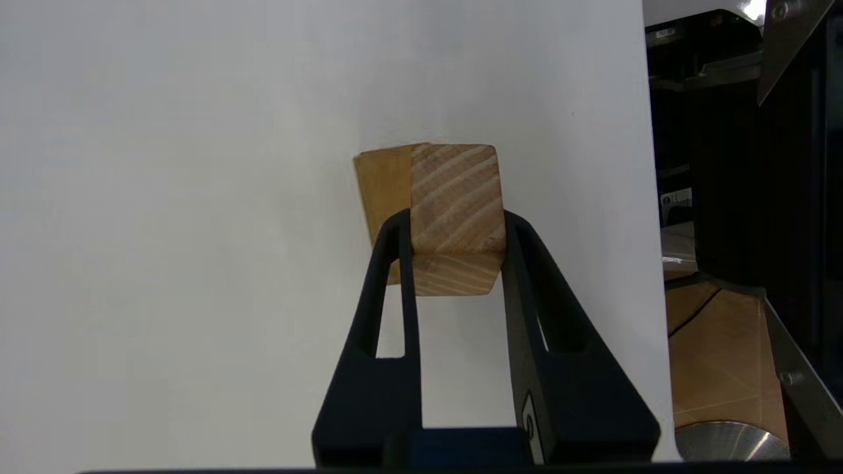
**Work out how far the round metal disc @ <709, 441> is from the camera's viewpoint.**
110.5 centimeters

